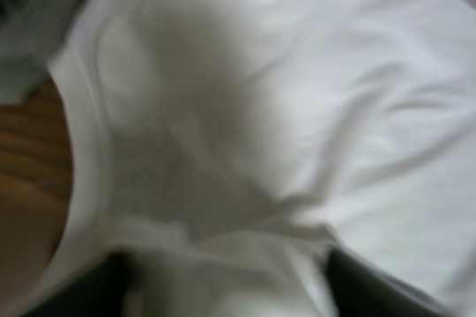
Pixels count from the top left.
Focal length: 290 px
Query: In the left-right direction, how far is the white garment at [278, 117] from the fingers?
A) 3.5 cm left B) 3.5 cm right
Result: B
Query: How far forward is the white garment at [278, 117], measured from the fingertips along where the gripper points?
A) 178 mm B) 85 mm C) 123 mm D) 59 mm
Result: C
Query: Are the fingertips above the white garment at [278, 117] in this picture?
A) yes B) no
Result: B
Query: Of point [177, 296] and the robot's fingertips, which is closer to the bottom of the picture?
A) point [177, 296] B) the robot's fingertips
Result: A
